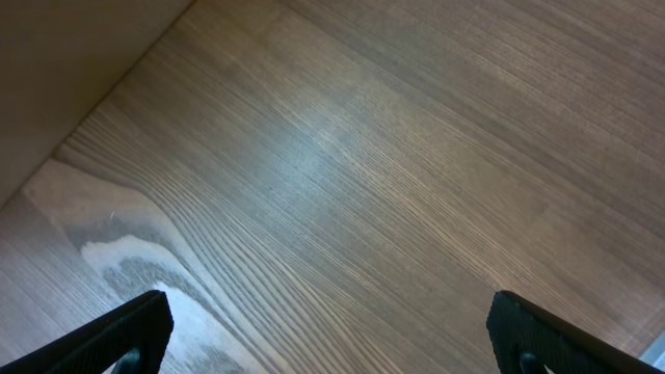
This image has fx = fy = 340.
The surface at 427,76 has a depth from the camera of thirty-seven centimetres.
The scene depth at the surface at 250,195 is thirty-seven centimetres.
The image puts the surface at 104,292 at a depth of thirty-seven centimetres.
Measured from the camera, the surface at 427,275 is thirty-four centimetres away.
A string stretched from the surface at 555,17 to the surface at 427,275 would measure thirty-two centimetres.
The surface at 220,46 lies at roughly forty-one centimetres from the camera.
